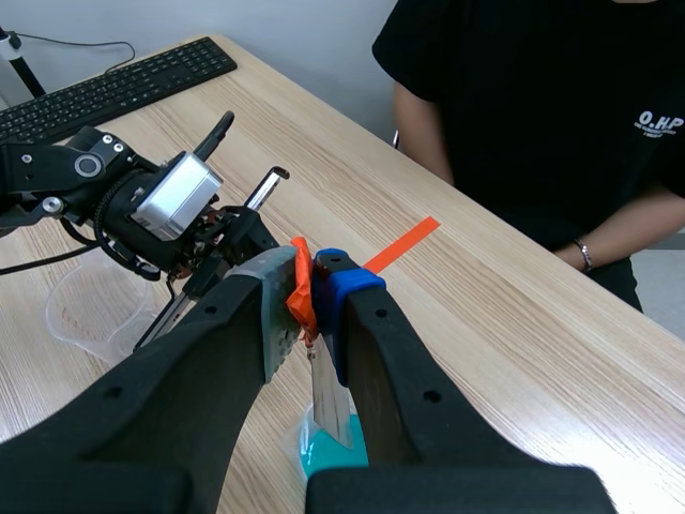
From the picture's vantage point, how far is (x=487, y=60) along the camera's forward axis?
1.823 feet

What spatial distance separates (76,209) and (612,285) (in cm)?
72.2

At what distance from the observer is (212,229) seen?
0.285 metres

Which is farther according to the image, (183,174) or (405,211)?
(405,211)

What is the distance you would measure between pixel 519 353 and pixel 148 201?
1.239 feet

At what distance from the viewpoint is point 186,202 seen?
24.3 cm

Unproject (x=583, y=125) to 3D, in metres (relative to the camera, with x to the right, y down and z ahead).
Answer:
(0.305, -0.168, 0.538)

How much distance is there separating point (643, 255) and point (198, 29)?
147.1 centimetres

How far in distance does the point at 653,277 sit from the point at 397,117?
111.5 cm

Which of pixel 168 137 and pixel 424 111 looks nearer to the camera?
pixel 168 137

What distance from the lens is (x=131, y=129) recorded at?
67.0 centimetres

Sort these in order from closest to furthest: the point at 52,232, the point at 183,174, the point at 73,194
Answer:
the point at 183,174, the point at 73,194, the point at 52,232

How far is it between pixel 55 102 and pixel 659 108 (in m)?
0.892

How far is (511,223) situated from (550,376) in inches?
12.19

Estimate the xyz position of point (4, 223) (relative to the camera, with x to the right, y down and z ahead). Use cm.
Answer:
(-21.7, -2.0, 26.0)

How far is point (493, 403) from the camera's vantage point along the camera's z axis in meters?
0.407

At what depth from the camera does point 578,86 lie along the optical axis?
0.512m

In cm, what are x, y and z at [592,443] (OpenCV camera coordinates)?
(22.5, 17.5, 38.3)

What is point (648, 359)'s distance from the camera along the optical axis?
430 millimetres

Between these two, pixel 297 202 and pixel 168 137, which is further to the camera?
pixel 168 137

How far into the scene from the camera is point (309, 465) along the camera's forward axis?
0.349 m

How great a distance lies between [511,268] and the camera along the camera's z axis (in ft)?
1.636

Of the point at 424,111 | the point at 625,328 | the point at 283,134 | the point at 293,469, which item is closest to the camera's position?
the point at 293,469
